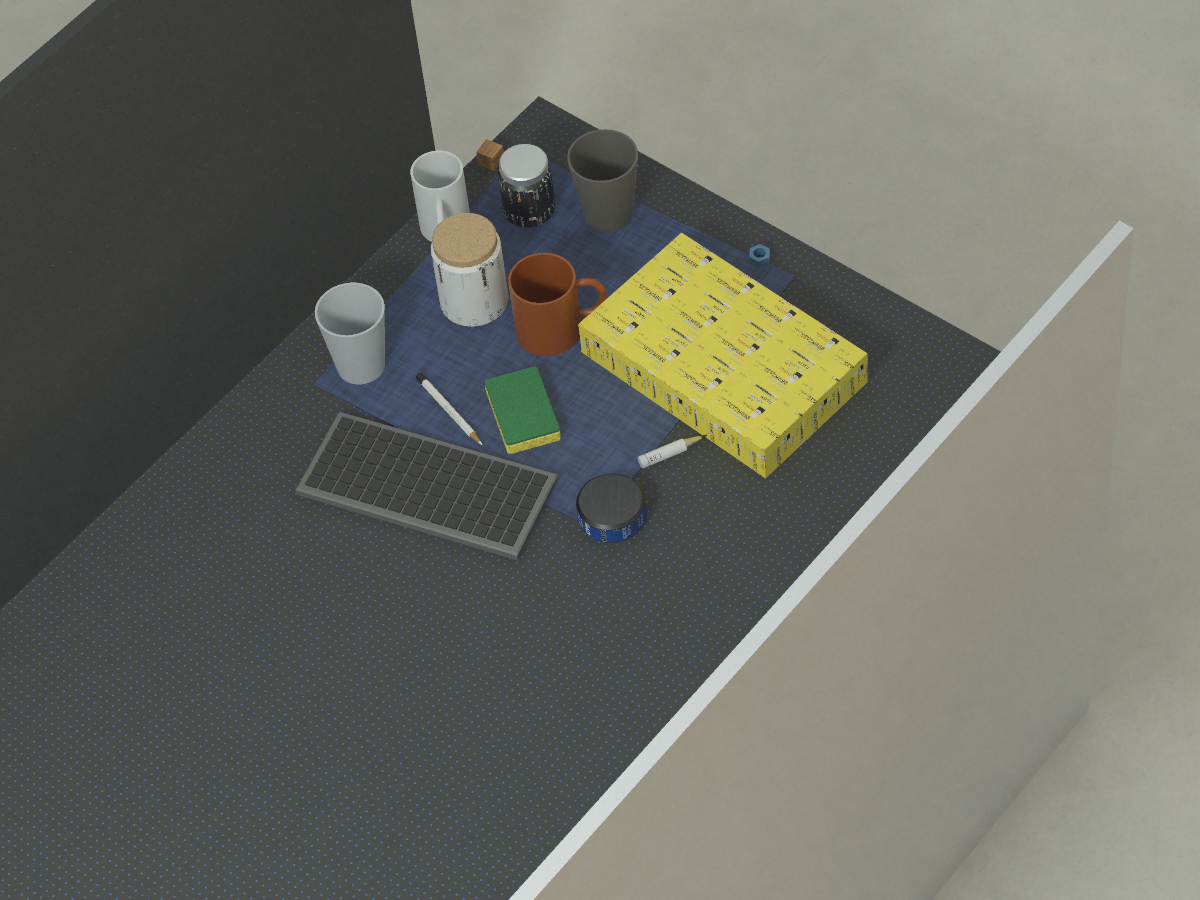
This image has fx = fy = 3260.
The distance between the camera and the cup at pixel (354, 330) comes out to 4.2 m.
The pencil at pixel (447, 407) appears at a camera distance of 4.1 m.
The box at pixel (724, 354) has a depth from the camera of 4.1 m.
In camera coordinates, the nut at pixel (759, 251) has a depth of 4.2 m.
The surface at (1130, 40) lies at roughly 5.4 m from the camera.
